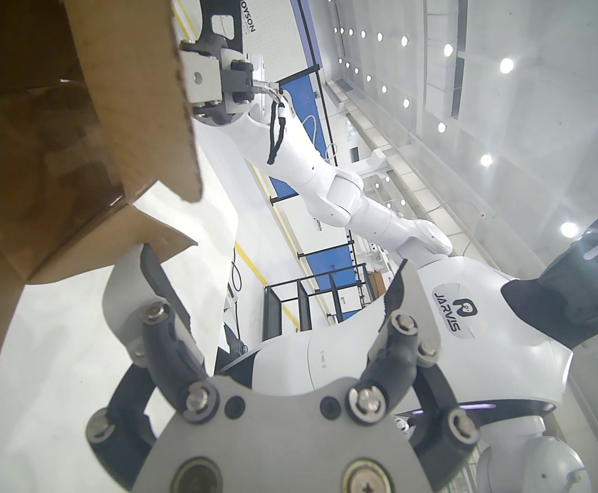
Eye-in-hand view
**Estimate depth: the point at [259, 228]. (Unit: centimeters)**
Somewhere near 284.7 cm.

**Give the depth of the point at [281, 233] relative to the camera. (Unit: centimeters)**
383.4 cm from the camera.

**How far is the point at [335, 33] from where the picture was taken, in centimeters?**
About 538.0 cm from the camera.

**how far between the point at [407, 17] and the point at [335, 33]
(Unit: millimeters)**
Just about 2130 mm.

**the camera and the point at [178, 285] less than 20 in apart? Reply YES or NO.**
YES

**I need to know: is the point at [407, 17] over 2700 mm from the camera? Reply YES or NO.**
YES

